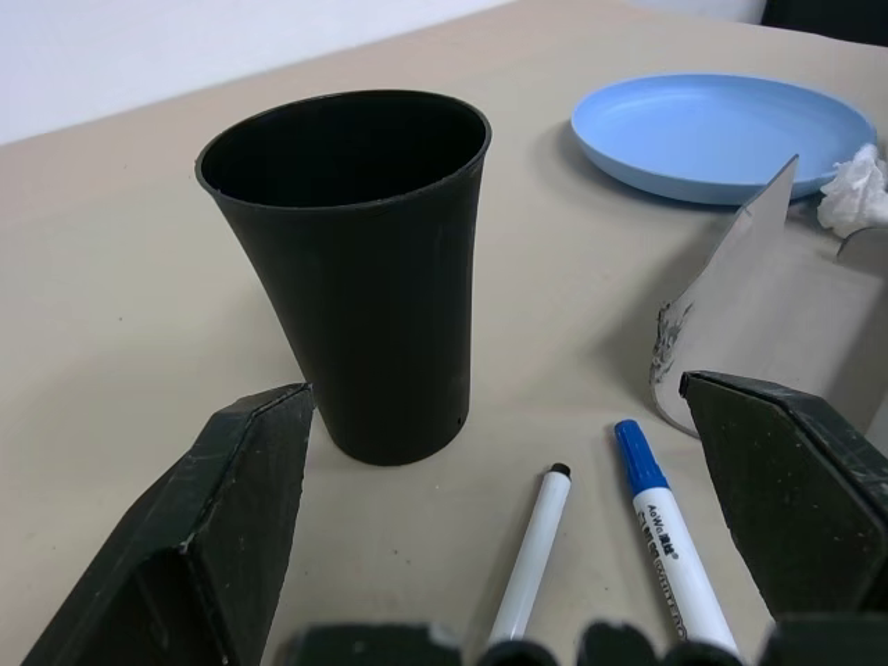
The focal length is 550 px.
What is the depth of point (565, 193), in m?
0.343
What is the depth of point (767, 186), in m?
0.251
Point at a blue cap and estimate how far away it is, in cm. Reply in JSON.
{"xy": [640, 457], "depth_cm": 19.0}
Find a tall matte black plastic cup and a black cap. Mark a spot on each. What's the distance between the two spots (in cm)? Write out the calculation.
Tall matte black plastic cup: at (355, 265), depth ≈ 14.2 cm
Black cap: at (561, 469), depth ≈ 18.7 cm
Gap across the image ≈ 9.0 cm
Depth gap = 18.7 − 14.2 = 4.5 cm
Total distance = √(gap across the image² + depth gap²) = √(9.0² + 4.5²) = 10.1 cm
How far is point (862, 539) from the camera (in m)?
0.060
